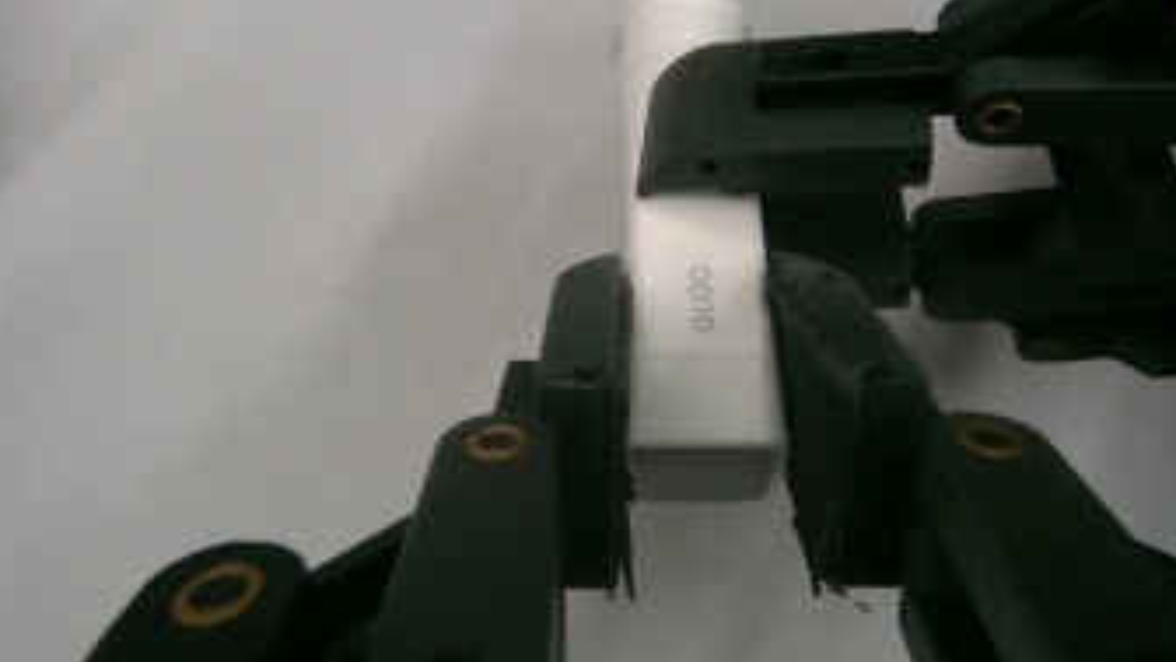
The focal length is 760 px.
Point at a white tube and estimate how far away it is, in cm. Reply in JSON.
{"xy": [705, 387], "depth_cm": 8.3}
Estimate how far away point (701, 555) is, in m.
0.167
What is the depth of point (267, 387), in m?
0.168
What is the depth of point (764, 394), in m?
0.083
